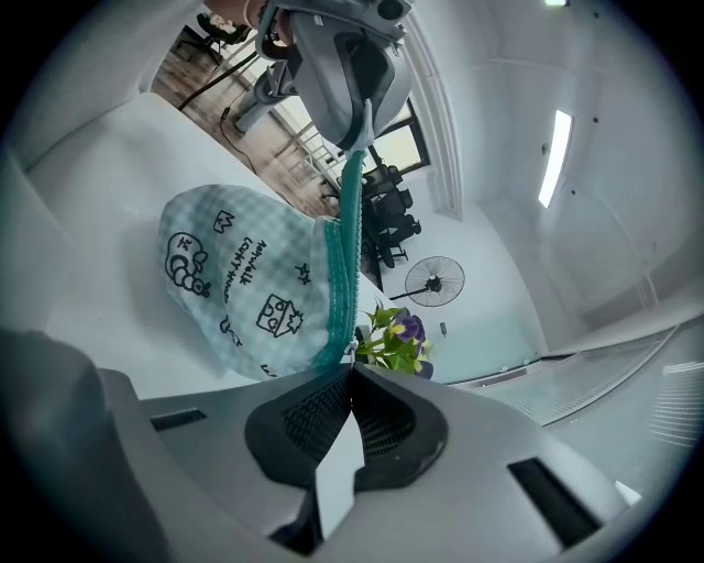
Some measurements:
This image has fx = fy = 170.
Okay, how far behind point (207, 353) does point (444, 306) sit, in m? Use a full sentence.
Compared with point (207, 353), point (444, 306) is farther from the lens by 2.33 m.
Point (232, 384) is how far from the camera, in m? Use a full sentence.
The z-distance from the camera to point (232, 384) is 0.11 m.
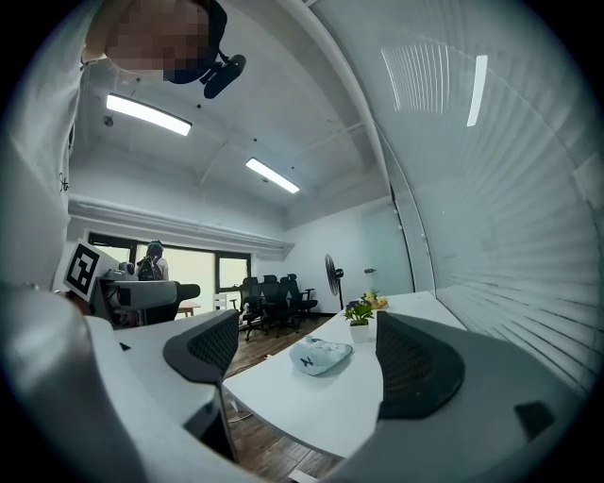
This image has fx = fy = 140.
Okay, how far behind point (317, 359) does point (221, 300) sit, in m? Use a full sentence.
Compared with point (317, 359), point (221, 300) is farther from the lens by 2.14 m.
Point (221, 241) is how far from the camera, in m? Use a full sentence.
The z-distance from the camera to point (221, 241) is 2.81 m.
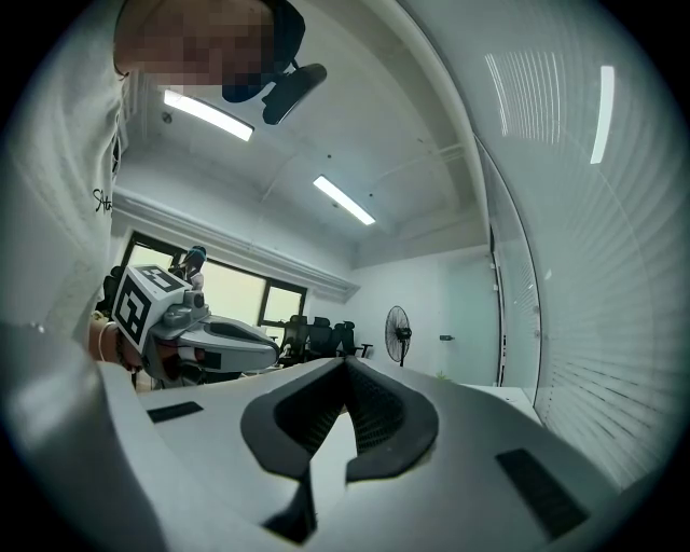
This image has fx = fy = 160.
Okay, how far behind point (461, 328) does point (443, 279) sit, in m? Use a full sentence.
Compared with point (461, 328), point (443, 279) is farther from the lens by 0.43 m.
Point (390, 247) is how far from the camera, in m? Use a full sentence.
The z-distance from the camera to point (390, 247) is 3.58 m.
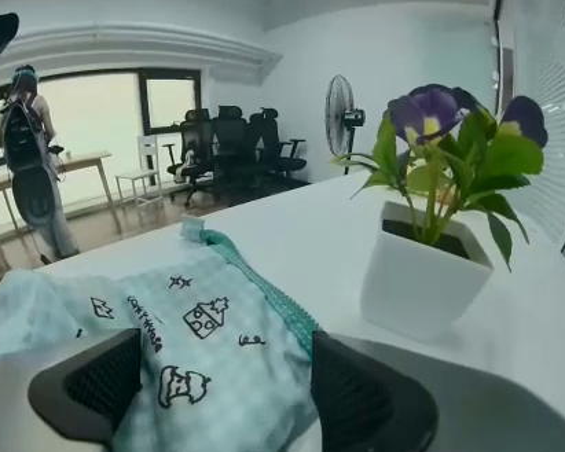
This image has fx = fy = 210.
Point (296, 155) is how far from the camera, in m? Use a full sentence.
The z-distance from the camera to point (296, 155) is 3.23 m.
